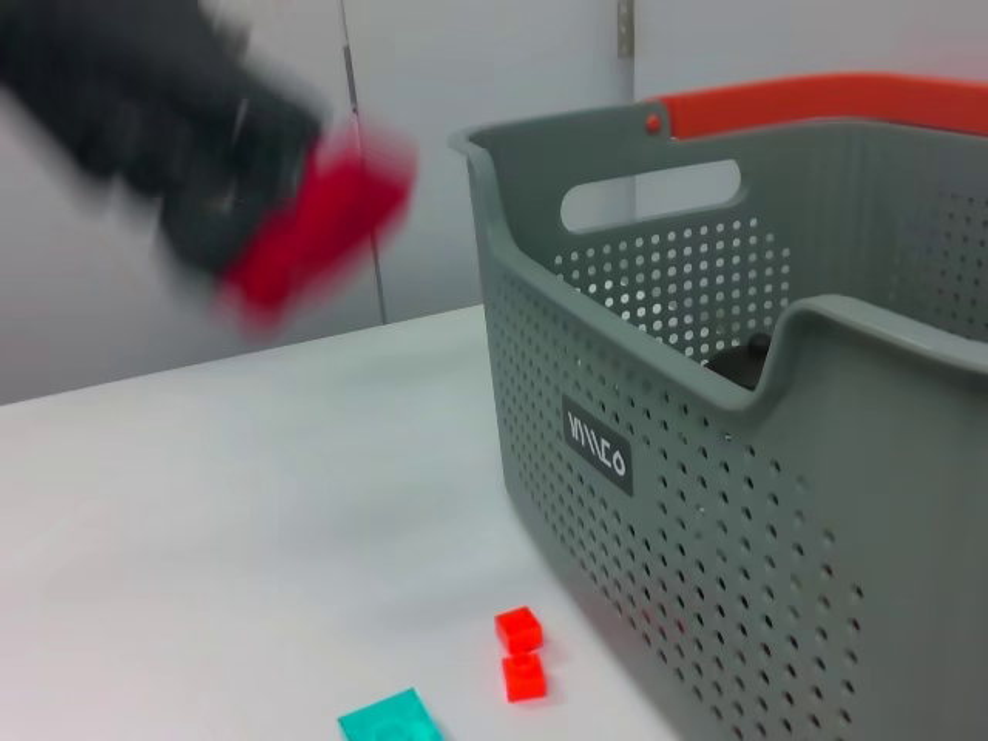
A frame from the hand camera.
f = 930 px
How wide is the red block at column 522, row 670, for grasping purposes, in centimeters? Leave out the unit.
1.6
Is the red block at column 522, row 670 nearer the camera than the grey-green storage bin at column 780, row 541, or is it the reverse?
grey-green storage bin
The red block at column 522, row 670 from the grey-green storage bin at column 780, row 541, distance, in centimeters? Leave out the unit.
15.6
